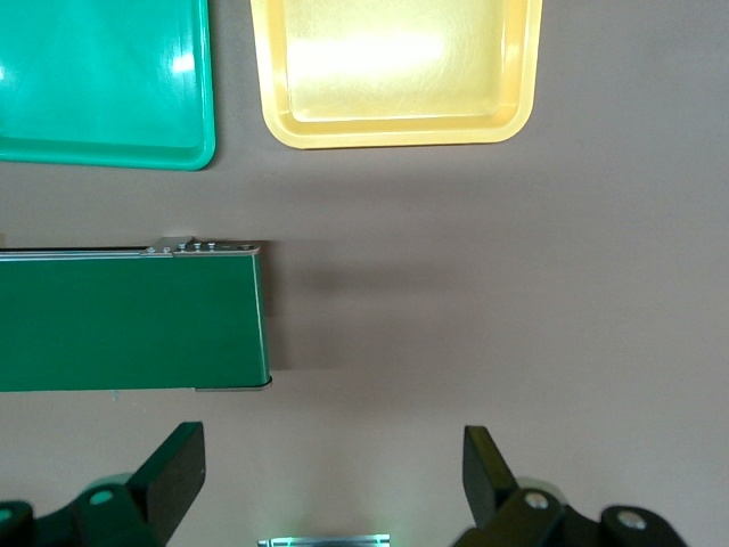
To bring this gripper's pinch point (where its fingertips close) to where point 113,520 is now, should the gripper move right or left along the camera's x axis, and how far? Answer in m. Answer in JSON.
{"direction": "left", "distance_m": 0.046}

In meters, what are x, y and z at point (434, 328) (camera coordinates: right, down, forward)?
(0.082, 0.066, 0.542)

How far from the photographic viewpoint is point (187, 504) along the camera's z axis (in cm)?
13.7

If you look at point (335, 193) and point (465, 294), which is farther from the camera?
point (465, 294)

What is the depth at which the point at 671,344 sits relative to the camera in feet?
1.84

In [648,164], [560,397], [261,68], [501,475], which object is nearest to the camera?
[501,475]

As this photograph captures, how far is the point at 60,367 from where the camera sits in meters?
0.46

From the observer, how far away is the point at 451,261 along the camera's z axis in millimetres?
512

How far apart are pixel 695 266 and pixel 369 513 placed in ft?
1.79

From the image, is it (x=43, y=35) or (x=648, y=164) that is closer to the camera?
(x=43, y=35)

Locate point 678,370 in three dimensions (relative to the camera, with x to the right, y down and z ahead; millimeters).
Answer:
(410, 126, 576)

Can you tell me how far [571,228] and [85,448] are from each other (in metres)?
0.68

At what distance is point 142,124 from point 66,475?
0.49 metres

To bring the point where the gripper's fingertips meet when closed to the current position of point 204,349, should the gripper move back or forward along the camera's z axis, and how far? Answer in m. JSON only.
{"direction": "forward", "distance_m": 0.301}

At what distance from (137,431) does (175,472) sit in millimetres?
539

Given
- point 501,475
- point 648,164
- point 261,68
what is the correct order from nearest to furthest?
point 501,475
point 261,68
point 648,164

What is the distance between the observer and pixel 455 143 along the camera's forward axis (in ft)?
1.46

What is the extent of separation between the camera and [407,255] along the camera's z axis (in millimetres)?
508

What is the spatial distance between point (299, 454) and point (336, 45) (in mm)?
505

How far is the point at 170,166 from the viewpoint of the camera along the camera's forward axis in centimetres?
44.5

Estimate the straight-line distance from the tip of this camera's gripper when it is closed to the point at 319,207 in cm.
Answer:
35.1

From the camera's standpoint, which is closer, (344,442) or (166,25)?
(166,25)

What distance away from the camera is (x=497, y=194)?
19.16 inches

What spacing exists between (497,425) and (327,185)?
0.39 m

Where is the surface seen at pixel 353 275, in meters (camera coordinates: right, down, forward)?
(-0.016, 0.000, 0.514)

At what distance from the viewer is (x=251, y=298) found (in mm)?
450

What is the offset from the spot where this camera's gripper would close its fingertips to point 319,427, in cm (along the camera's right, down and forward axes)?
(-5.3, 14.4, 42.4)
